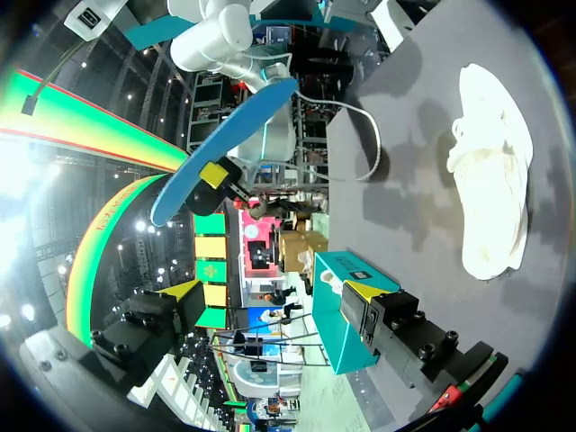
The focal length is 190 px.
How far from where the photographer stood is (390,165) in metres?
0.437

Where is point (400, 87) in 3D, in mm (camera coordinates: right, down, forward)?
(293, -316, 323)

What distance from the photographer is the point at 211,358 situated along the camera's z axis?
595.3 centimetres

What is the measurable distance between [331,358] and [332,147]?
2.959 feet

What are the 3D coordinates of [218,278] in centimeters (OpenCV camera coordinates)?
(-247.8, 246.3, 687.6)

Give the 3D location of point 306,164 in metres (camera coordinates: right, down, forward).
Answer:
(0.323, -0.670, 2.419)

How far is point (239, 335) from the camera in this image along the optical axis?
92.70 inches

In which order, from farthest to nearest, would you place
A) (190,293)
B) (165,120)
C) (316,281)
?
(165,120)
(316,281)
(190,293)

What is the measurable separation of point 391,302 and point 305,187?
2587 mm

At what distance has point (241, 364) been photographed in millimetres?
4716

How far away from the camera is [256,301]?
667.5 cm

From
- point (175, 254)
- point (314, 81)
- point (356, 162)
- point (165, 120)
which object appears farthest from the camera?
point (175, 254)

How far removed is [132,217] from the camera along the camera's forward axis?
4.214 meters

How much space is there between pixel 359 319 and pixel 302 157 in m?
2.461

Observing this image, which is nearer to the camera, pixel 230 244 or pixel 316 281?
pixel 316 281

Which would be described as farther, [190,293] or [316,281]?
[316,281]

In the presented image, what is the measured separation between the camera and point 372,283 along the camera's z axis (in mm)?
427

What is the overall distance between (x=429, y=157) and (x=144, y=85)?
6.630 metres

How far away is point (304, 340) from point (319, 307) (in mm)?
4213

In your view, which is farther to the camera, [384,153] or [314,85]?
[314,85]

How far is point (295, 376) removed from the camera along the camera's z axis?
4.451 m

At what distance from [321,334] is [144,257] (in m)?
5.935

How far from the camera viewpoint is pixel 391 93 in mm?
365
